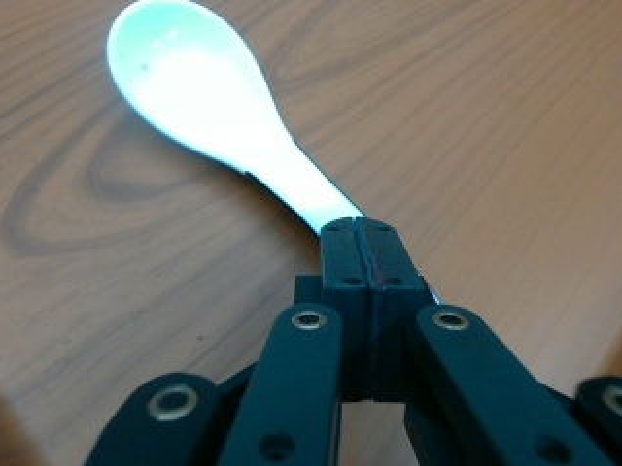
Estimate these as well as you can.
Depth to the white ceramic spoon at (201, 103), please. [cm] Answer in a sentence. I'd say 12.7 cm.
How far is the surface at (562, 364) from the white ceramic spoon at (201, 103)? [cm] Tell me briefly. About 12.8 cm, straight-line.
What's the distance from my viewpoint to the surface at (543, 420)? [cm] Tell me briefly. Approximately 5.1 cm.
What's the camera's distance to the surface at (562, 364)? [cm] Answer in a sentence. That's 11.6 cm.
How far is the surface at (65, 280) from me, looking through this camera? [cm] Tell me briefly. Depth: 11.6 cm.
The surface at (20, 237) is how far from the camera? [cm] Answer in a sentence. It's roughly 12.1 cm from the lens.
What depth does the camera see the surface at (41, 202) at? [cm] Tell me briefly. Somewhere near 12.7 cm.
